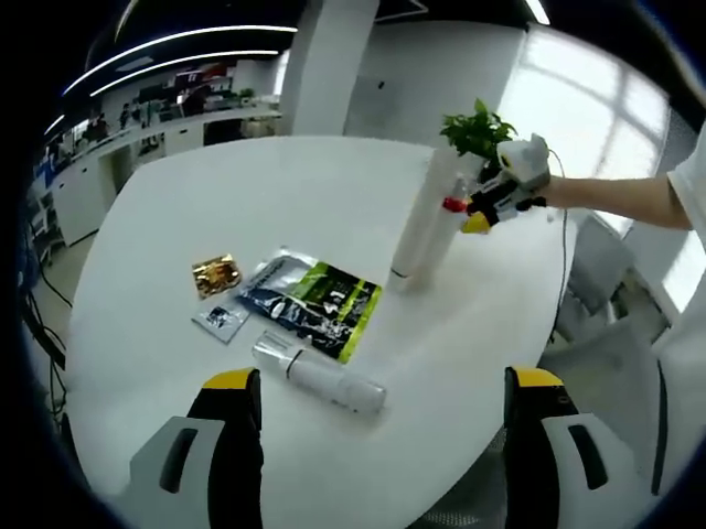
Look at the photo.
Which is nearer in depth, the spot at pixel (254, 377) or the tall bottle near (420, 229)?
The spot at pixel (254, 377).
what's the real distance the tall bottle near (420, 229) to the spot at pixel (254, 377)
Approx. 20.8 cm.
What distance separates the spot at pixel (378, 468) from the camera?
Approx. 14.4 cm.
Which of the spot at pixel (371, 251) and the spot at pixel (471, 157) is at the front, depth-wise?
The spot at pixel (371, 251).
